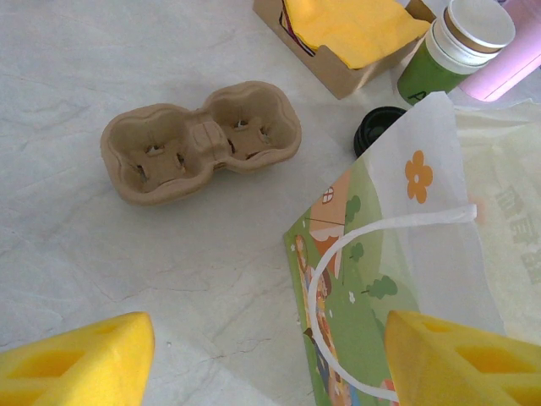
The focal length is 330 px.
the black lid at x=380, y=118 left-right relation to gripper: right
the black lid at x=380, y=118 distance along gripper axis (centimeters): 37.7
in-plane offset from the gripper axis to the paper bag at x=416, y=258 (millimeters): 75 right; 25 down
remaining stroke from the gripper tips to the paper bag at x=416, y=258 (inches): 2.7
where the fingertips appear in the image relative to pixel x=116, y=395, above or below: above
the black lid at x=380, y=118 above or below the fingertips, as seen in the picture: above
